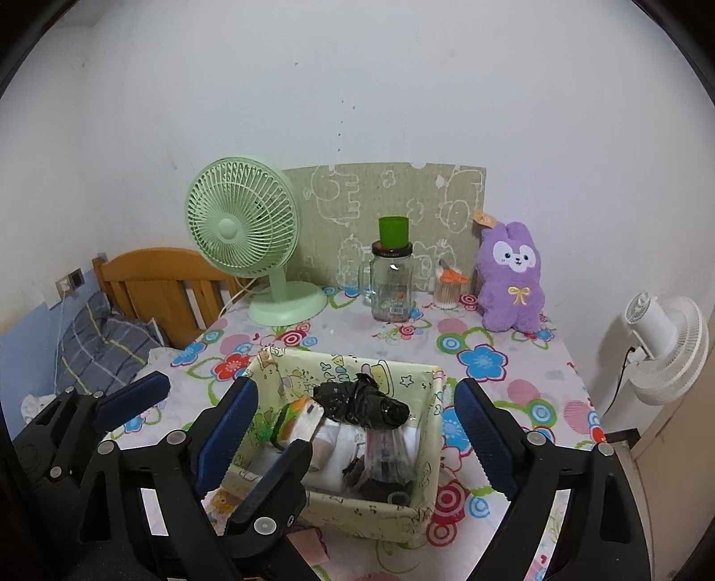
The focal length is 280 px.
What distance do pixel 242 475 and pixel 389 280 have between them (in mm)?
376

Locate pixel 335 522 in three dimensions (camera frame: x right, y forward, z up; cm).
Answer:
(-1.6, 16.9, -17.1)

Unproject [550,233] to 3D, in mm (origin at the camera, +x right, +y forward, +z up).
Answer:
(428, 478, 161)

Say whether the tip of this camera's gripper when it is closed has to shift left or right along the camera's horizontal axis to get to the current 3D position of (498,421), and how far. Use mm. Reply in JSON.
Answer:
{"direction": "right", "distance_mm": 47}

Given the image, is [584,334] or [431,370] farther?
[584,334]

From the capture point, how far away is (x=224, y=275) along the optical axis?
0.678m

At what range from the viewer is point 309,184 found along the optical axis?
55.8cm

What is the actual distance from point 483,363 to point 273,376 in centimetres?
30.6

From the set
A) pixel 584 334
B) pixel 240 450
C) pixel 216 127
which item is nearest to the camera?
pixel 240 450

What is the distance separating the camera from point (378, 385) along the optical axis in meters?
0.278

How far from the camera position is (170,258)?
0.706 m

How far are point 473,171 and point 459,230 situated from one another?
0.130 meters

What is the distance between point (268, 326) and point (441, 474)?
40.7cm

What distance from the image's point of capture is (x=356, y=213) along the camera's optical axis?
0.570 m

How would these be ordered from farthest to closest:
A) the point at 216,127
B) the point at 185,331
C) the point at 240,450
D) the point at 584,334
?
the point at 185,331 → the point at 584,334 → the point at 216,127 → the point at 240,450

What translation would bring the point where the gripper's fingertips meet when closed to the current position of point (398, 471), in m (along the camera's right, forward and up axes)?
(0.034, 0.065, -0.098)

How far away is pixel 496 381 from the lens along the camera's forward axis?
35.3 cm

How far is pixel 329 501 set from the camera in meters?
0.147

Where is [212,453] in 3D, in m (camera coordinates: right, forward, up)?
(-0.043, 0.067, -0.045)

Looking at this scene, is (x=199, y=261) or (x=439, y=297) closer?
(x=439, y=297)

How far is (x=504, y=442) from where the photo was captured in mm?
68

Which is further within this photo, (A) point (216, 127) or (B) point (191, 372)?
(A) point (216, 127)

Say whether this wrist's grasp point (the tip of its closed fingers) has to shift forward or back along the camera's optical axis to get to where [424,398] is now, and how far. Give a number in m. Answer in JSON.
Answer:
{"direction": "forward", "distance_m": 0.139}

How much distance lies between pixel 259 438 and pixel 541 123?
2.358 ft

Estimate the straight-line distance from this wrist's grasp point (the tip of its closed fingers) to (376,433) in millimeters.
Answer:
137

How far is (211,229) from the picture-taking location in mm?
393

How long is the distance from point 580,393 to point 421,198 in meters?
0.466
